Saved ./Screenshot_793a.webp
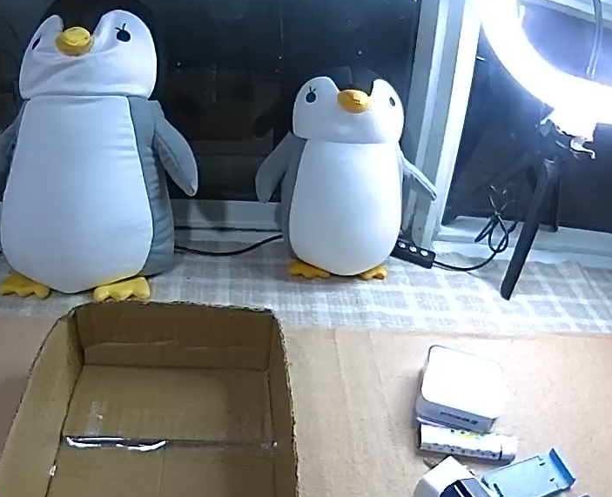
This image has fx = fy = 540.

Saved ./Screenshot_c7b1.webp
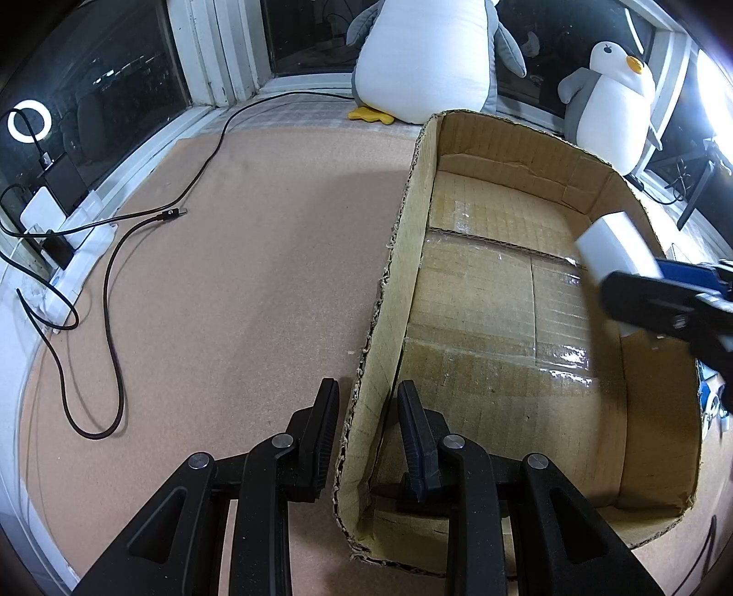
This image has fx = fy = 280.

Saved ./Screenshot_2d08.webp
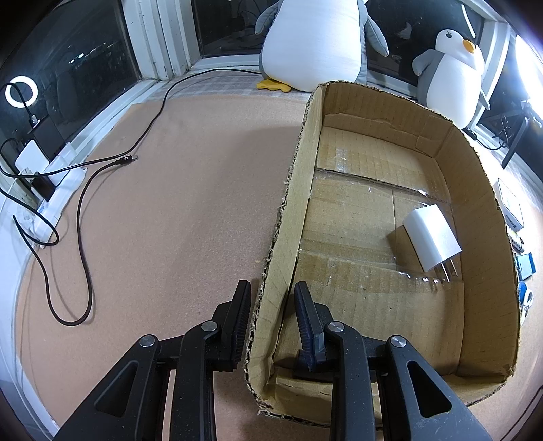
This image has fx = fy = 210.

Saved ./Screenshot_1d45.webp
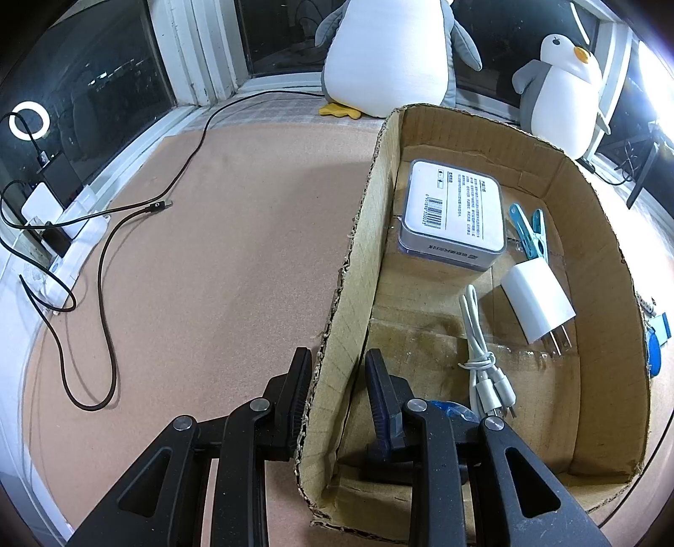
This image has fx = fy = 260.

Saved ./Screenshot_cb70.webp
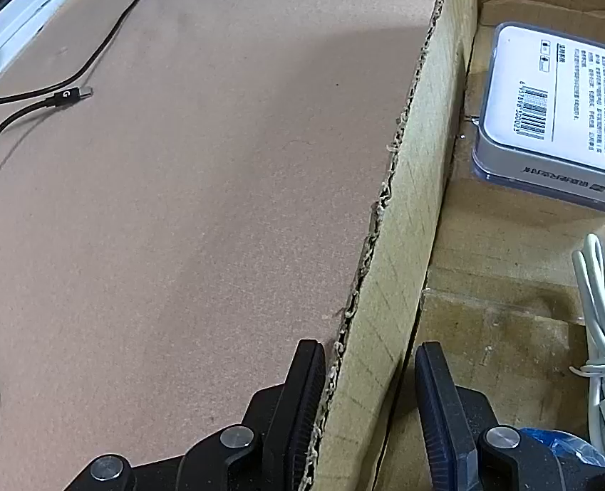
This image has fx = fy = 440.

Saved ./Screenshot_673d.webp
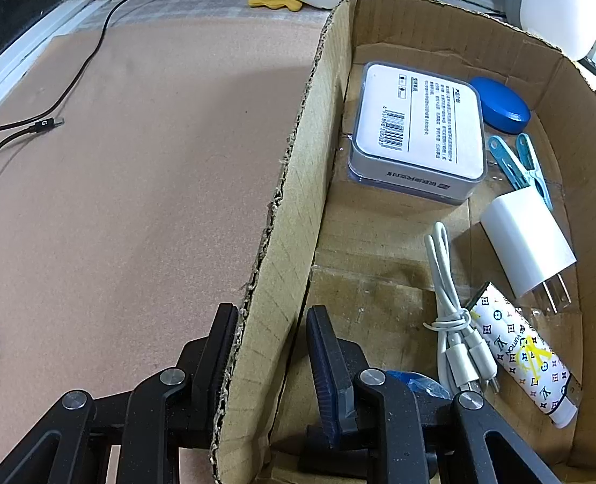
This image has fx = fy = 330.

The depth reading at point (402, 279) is 143 mm.
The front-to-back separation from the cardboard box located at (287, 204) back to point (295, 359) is 29 mm.
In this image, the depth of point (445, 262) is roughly 122 mm.
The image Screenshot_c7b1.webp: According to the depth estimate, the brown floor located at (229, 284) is 169 mm from the camera.
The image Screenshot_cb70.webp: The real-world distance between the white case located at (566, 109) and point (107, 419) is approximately 205 mm.
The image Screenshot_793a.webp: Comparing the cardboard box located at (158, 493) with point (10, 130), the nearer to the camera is the cardboard box located at (158, 493).
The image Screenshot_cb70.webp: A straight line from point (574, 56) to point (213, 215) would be 162 mm long.
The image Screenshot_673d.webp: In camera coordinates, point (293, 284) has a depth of 116 mm.
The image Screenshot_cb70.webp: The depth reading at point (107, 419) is 143 mm.
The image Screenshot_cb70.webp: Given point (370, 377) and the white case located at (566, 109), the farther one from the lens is the white case located at (566, 109).
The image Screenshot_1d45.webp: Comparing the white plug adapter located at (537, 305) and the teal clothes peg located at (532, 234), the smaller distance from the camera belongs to the white plug adapter.
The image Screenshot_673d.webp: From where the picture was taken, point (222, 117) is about 194 mm away.
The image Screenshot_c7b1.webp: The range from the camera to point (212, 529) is 48 mm.
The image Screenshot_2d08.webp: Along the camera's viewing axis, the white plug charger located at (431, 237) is 122 mm out.
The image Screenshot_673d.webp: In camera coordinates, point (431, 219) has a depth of 158 mm.
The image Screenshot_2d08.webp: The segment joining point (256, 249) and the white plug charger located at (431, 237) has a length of 132 mm.
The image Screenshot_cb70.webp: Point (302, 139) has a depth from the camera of 188 mm.
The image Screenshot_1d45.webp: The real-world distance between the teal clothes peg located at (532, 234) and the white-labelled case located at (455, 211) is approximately 70 mm.
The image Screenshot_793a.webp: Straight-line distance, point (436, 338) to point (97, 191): 343 mm.
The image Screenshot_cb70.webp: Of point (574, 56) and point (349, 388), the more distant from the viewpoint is point (574, 56).
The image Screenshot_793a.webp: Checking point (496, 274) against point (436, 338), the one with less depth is point (436, 338).
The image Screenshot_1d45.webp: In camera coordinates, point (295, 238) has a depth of 181 mm.
